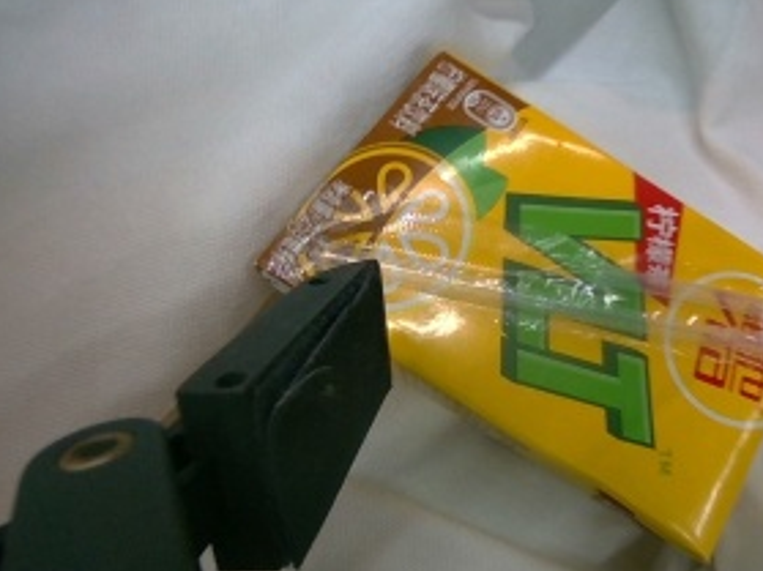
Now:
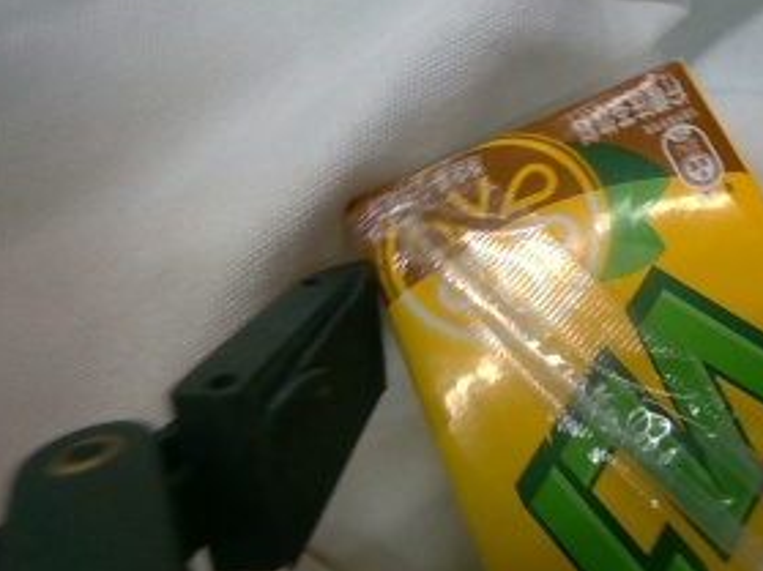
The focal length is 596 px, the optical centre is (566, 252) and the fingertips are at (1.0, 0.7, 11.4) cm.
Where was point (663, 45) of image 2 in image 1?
[517, 52]
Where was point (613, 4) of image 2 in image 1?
[483, 22]
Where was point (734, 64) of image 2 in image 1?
[570, 63]
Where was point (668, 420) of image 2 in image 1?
[568, 281]
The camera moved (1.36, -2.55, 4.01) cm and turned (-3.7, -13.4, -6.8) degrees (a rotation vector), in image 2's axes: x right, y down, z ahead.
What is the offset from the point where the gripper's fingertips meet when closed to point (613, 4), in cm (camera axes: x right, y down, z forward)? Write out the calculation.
Same point in image 1: (483, 22)
Lens distortion: small
Corrected for the turn = (483, 22) rotated by (3.7, 13.4, 6.8) degrees = (653, -24)
Parallax in x = 653 − 613 = 40 px
Pixels from centre = 653 − 566 = 87 px
Depth = (focal length × move right − pixels from centre × move ahead) / parallax = (596 × 1.36 − 87 × 4.01) / 40 = (810.56 − 348.87) / 40 = 461.69 / 40 = 11.5 cm
Right of the camera = (x − centre x) × depth / focal length = (613 − 566) × 11.5 / 596 = 0.9 cm
Down from the camera = (y − centre y) × depth / focal length = (4 − 252) × 11.5 / 596 = -4.8 cm
Offset = (right, down, depth) − fingertips = (0.9, -4.8, 11.5) − (1.0, 0.7, 11.4) = (-0.1, -5.5, 0.1) cm
Would closing now pinch that exact spot? no
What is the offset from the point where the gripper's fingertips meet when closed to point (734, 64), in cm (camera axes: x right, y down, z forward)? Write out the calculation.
Same point in image 1: (570, 63)
Lens distortion: small
Corrected for the turn = (570, 63) rotated by (3.7, 13.4, 6.8) degrees = (740, 23)
Parallax in y = 23 − 64 = -41 px
Pixels from centre = 23 − 252 = -229 px
Depth = (focal length × move down − pixels from centre × move ahead) / parallax = (596 × (-2.55) − (-229) × 4.01) / (-41) = (-1519.8 − (-918.29)) / (-41) = -601.51 / (-41) = 14.7 cm
Right of the camera = (x − centre x) × depth / focal length = (734 − 566) × 14.7 / 596 = 4.1 cm
Down from the camera = (y − centre y) × depth / focal length = (64 − 252) × 14.7 / 596 = -4.6 cm
Offset = (right, down, depth) − fingertips = (4.1, -4.6, 14.7) − (1.0, 0.7, 11.4) = (3.1, -5.3, 3.3) cm
Would closing now pinch that exact spot? no
